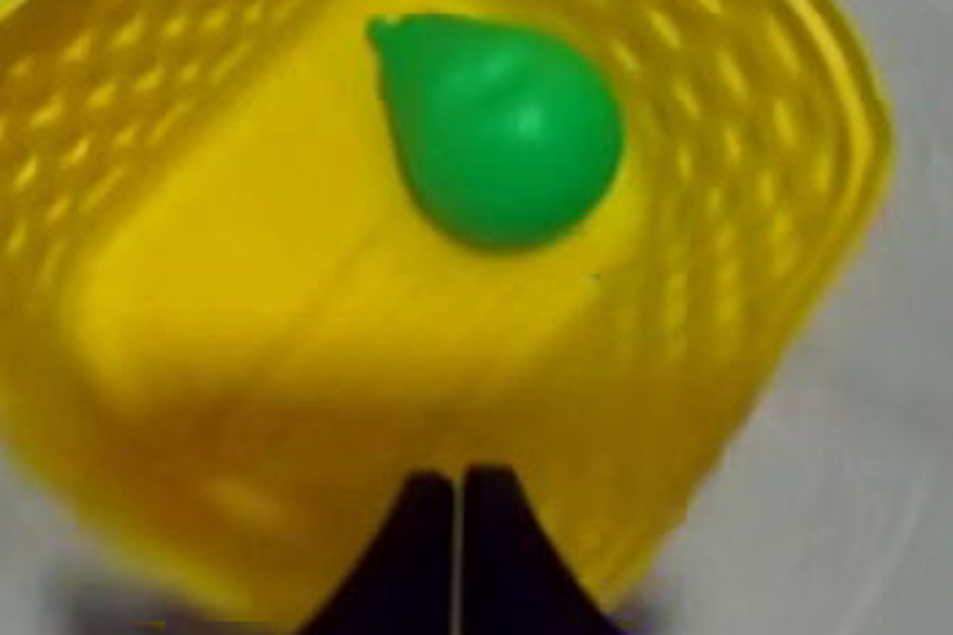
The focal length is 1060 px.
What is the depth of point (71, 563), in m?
0.268
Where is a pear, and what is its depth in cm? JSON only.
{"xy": [503, 131], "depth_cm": 27.6}
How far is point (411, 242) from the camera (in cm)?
31.6
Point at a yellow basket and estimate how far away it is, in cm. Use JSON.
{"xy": [23, 272], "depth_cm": 25.5}
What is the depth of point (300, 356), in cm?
29.9
